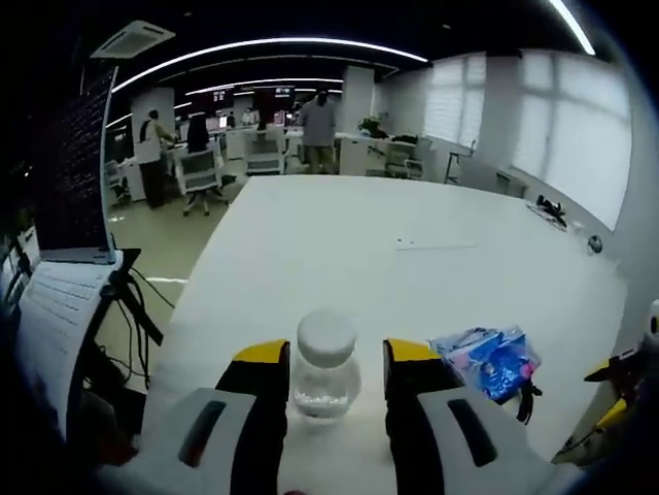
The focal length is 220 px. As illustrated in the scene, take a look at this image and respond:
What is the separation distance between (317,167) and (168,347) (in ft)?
9.710

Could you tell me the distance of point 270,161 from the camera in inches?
91.98

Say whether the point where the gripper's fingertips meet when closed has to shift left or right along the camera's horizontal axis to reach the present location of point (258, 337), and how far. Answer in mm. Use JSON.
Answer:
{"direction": "left", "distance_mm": 114}

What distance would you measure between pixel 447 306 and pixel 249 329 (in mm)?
346

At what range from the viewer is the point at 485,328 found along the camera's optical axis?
309 mm

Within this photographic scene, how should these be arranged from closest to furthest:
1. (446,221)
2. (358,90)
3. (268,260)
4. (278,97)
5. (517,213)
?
(268,260) < (446,221) < (517,213) < (278,97) < (358,90)

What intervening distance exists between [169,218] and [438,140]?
14.789 ft

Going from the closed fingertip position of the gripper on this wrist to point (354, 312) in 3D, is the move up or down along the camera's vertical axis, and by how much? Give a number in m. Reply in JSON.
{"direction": "down", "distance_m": 0.058}

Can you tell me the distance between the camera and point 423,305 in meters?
0.365

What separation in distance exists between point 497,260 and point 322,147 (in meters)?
2.657

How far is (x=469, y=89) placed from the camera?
2335 millimetres

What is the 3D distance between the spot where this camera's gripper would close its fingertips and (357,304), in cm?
24.8

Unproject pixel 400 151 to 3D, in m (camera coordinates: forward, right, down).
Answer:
(3.167, 1.010, -1.525)

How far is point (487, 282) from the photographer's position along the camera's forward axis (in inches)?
16.60

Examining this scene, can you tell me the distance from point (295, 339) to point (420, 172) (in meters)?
3.138

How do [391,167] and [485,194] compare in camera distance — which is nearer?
[485,194]

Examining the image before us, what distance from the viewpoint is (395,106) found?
4629 mm

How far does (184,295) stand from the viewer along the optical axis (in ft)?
1.109

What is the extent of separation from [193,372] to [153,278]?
1.791m

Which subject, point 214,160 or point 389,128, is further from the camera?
point 389,128

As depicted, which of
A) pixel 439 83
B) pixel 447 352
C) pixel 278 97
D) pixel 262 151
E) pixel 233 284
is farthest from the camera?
pixel 439 83

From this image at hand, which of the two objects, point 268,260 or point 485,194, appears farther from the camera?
point 485,194

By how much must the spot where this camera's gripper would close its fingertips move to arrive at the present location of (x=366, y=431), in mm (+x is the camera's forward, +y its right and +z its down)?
(64, 37, 166)

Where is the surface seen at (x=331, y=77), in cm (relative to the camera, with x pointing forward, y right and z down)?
(462.9, -15.2, -453.9)

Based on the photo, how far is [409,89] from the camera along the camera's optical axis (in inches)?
154.80

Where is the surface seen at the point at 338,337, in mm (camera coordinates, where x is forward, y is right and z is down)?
(104, 1, 45)

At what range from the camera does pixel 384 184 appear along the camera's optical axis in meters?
0.945
